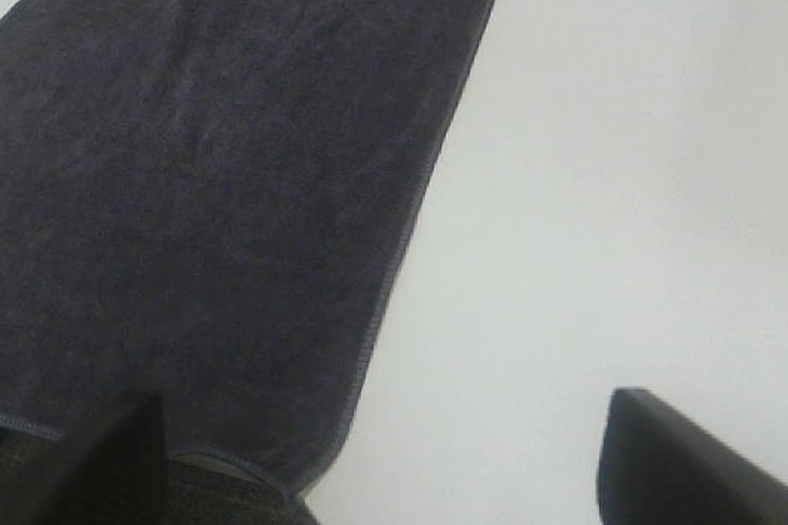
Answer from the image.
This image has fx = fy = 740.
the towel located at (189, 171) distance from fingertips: 32 centimetres
